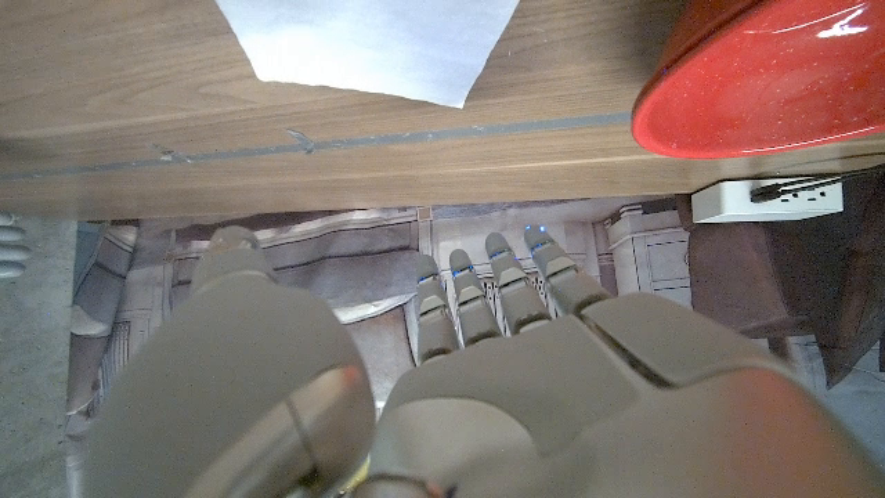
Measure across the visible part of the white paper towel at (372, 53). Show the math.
Real size ~ 15.1 cm
Endpoints: (246, 53), (488, 53)
Size in the image = 488 - 246 = 242 px
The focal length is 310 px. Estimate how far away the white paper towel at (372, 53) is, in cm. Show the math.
Depth = focal length * real size / size in the image = 310 * 15.1 / 242 = 19.3 cm
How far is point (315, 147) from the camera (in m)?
0.331
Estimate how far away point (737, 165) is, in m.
0.390
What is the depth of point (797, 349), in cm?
48.3
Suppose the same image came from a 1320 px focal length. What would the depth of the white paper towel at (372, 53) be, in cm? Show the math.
Depth = focal length * real size / size in the image = 1320 * 15.1 / 242 = 82.4 cm
